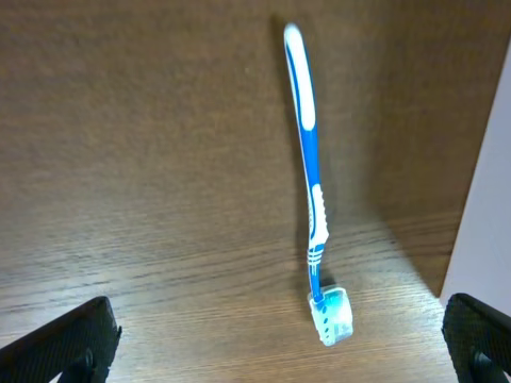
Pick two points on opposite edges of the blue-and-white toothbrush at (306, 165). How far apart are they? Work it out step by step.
True span ≈ 18.3 cm
Opposite edges: (284, 36), (336, 342)
Apparent span = √((336 − 284)² + (342 − 36)²) = 310 px
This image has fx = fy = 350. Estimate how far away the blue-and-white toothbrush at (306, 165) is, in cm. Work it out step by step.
Depth = focal length × true span / apparent span = 350 × 18.3 / 310 = 20.7 cm
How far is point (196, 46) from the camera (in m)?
0.170
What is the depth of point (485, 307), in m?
0.082
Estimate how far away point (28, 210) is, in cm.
19.4
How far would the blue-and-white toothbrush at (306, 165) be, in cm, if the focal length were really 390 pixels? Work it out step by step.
Depth = focal length × true span / apparent span = 390 × 18.3 / 310 = 23.0 cm
